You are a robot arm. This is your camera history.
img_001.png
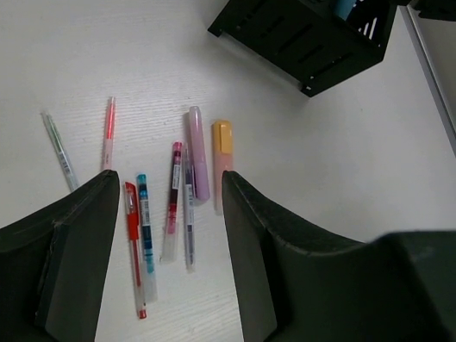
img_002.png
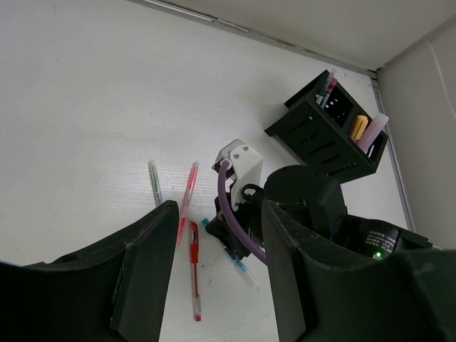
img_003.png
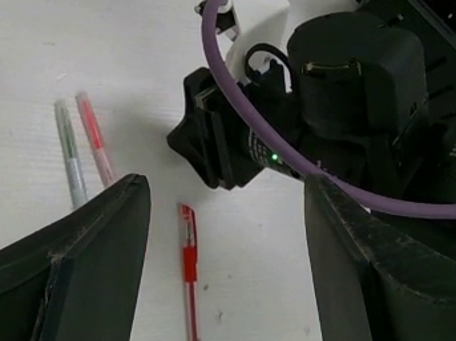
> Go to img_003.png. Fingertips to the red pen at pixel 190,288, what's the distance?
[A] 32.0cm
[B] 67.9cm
A
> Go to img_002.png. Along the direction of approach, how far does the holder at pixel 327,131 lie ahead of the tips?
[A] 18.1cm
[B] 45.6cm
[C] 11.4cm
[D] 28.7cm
D
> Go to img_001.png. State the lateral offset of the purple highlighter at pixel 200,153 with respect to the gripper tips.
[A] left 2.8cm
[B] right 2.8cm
B
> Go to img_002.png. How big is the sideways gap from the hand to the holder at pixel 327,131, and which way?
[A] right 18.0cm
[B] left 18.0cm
A
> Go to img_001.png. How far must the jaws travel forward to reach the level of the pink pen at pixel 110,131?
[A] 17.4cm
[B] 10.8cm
A
